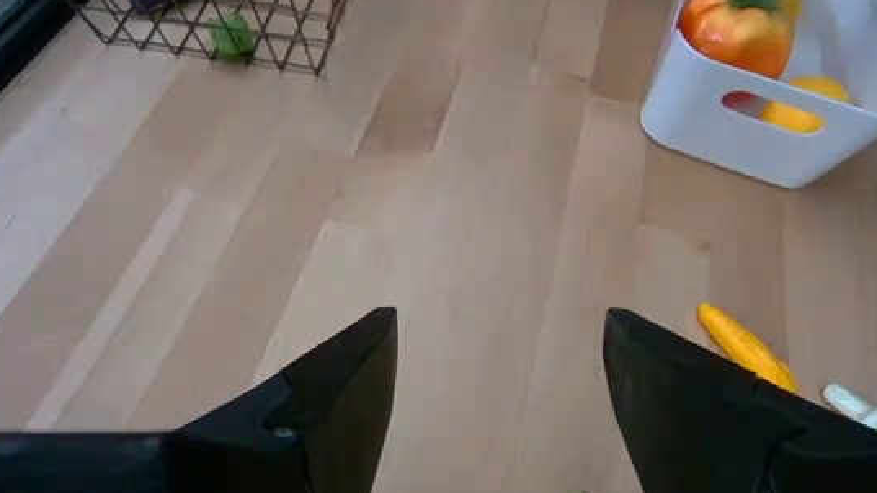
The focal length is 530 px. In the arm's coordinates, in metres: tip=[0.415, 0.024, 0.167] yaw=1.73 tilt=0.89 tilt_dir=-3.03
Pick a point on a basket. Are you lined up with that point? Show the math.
Basket: at (858, 22)
Going straight down, the gripper lands at: (452, 461)
Error right in the picture ~ 0.297 m
Error up in the picture ~ 0.300 m
Picture right, in the arm's axes = (cos(yaw), sin(yaw)) = (cos(1.73), sin(1.73)) = (-0.159, 0.987)
Picture up, in the arm's axes = (-sin(yaw), cos(yaw)) = (-0.987, -0.159)
Move = error right * picture right + error up * picture up = 0.297 * (-0.159, 0.987) + 0.300 * (-0.987, -0.159) = (-0.343, 0.245) m
Goal = tip + move = (0.415, 0.024) + (-0.343, 0.245) = (0.072, 0.269) m
Distance to move = sqrt((-0.343)**2 + 0.245**2) = 0.422 m
Lined up (within 0.02 m)? 0.422 >= 0.02, so no
